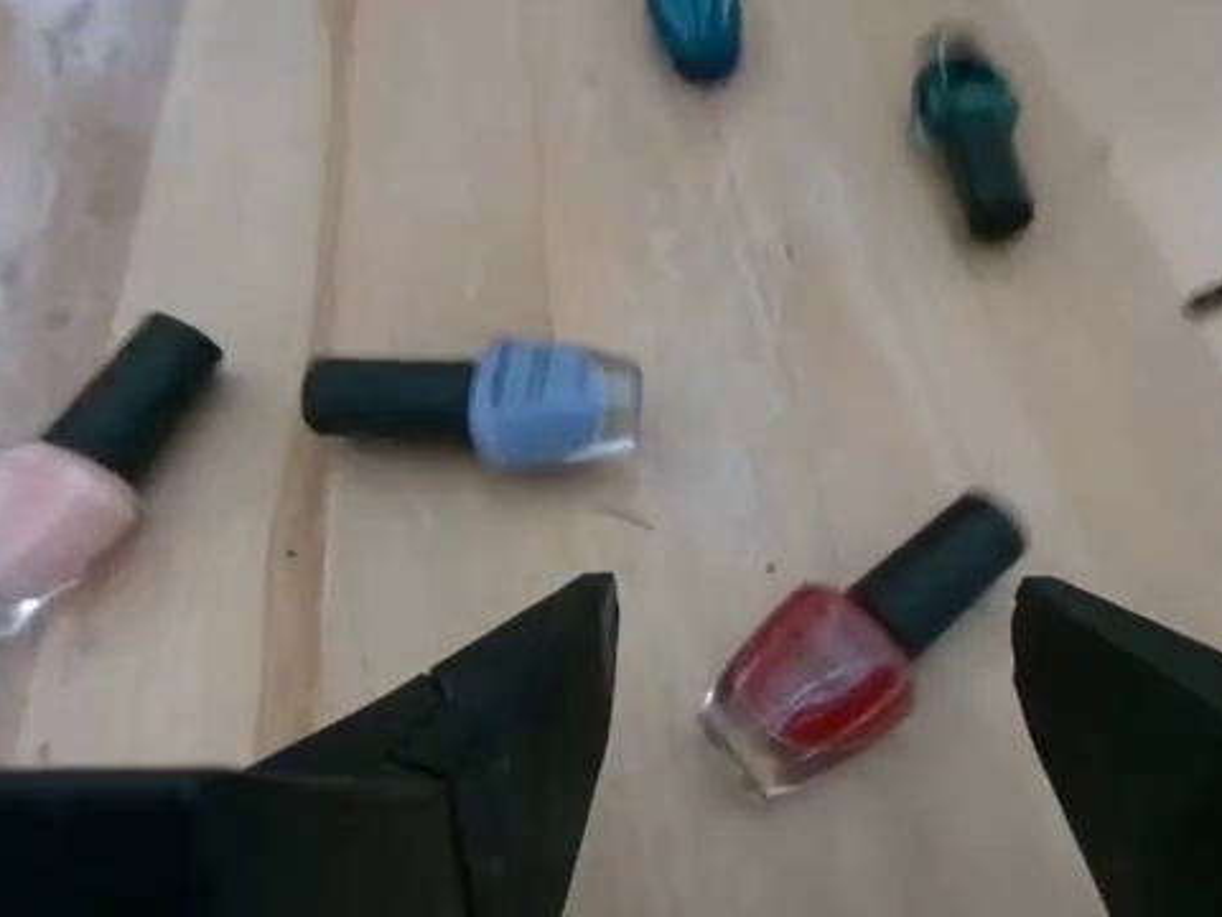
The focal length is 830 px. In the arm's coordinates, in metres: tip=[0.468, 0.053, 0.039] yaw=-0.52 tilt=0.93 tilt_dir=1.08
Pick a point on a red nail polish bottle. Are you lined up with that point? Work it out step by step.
Red nail polish bottle: at (808, 699)
Spot straight below the gripper: (800, 669)
Error right in the picture ≈ 0.000 m
Error up in the picture ≈ -0.004 m
Picture right, in the arm's axes = (cos(yaw), sin(yaw)) = (cos(-0.52), sin(-0.52)) = (0.868, -0.497)
Picture up, in the arm's axes = (-sin(yaw), cos(yaw)) = (0.497, 0.868)
Move = error right · picture right + error up · picture up = 0.000 · (0.868, -0.497) + (-0.004) · (0.497, 0.868) = (-0.002, -0.003) m
New position = tip + move = (0.468, 0.053) + (-0.002, -0.003) = (0.466, 0.050) m
Distance to move = √((-0.002)² + (-0.003)²) = 0.004 m
Lined up (within 0.02 m)? 0.004 < 0.02, so yes
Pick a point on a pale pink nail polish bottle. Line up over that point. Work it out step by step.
Pale pink nail polish bottle: at (44, 518)
Spot straight below the gripper: (800, 669)
Error right in the picture ≈ -0.130 m
Error up in the picture ≈ 0.024 m
Picture right, in the arm's axes = (cos(yaw), sin(yaw)) = (cos(-0.52), sin(-0.52)) = (0.868, -0.497)
Picture up, in the arm's axes = (-sin(yaw), cos(yaw)) = (0.497, 0.868)
Move = error right · picture right + error up · picture up = -0.130 · (0.868, -0.497) + 0.024 · (0.497, 0.868) = (-0.101, 0.085) m
New position = tip + move = (0.468, 0.053) + (-0.101, 0.085) = (0.367, 0.138) m
Distance to move = √((-0.101)² + 0.085²) = 0.132 m
Lined up before moving (within 0.02 m)? 0.132 ≥ 0.02, so no
